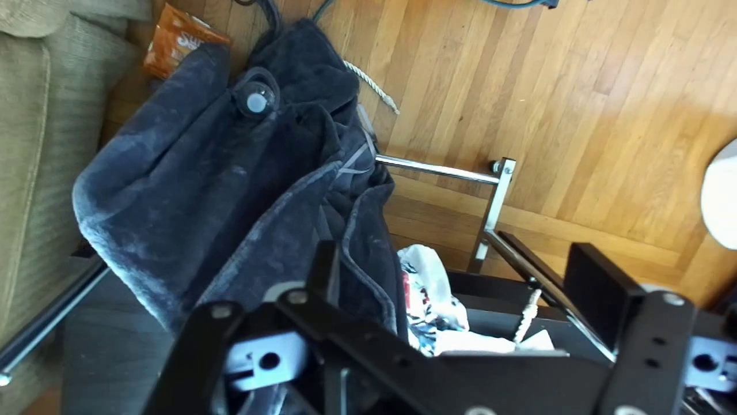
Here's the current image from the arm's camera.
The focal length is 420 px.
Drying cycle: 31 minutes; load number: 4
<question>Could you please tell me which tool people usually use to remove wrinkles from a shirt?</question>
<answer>A clothes iron.</answer>
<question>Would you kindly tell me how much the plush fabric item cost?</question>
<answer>I'm sorry, but I can't tell its price from the photo.</answer>
<question>Is it pixel (x=115, y=105) or pixel (x=679, y=245) that's closer to the camera?</question>
<answer>pixel (x=115, y=105)</answer>
<question>From where the camera is, is pixel (x=637, y=246) the more distant one compared to the dark gray robe seen at (x=173, y=190)? (yes/no)</question>
<answer>yes</answer>
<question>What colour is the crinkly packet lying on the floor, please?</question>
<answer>The packet is orange.</answer>
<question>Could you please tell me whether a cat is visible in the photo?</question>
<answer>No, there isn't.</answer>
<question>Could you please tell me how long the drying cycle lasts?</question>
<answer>The drying cycle lasts 31 minutes.</answer>
<question>Can you measure pixel (x=143, y=283) to the dark gray robe seen at (x=173, y=190) (meters)?</question>
<answer>0.124</answer>
